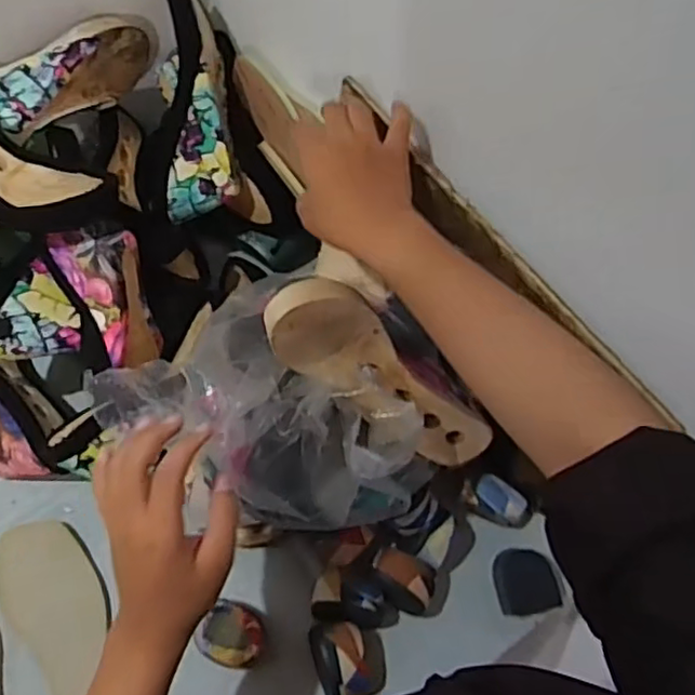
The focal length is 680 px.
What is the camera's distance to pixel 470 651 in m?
0.626

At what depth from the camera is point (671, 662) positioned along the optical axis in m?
0.286

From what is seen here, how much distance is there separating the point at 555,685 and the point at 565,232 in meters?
0.322

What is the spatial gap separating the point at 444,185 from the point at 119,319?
30.7cm

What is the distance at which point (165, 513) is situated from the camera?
0.392 meters

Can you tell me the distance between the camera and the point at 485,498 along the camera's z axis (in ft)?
2.148

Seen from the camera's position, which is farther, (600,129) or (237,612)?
(237,612)

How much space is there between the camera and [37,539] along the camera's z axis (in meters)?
0.615

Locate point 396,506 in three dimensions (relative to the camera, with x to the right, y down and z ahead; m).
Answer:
(0.038, 0.131, 0.570)

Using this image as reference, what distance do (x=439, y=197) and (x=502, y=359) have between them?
0.173 metres

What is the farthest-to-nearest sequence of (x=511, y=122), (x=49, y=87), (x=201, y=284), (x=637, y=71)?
(x=201, y=284) → (x=49, y=87) → (x=511, y=122) → (x=637, y=71)

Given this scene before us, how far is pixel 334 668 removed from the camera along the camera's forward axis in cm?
56.7

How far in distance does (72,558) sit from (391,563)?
29.3cm

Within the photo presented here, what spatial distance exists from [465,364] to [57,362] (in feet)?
1.554

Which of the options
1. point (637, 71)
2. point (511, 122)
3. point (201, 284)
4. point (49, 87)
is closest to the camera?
point (637, 71)

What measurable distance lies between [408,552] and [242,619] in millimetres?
159

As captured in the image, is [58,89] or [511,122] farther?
[58,89]

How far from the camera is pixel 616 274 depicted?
48.9 centimetres

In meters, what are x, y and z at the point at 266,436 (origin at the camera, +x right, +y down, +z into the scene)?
(-0.062, 0.066, 0.501)

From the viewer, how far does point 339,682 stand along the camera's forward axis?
562mm

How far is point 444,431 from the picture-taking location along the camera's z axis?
575 mm

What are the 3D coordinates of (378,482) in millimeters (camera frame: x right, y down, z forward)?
(23, 109, 557)
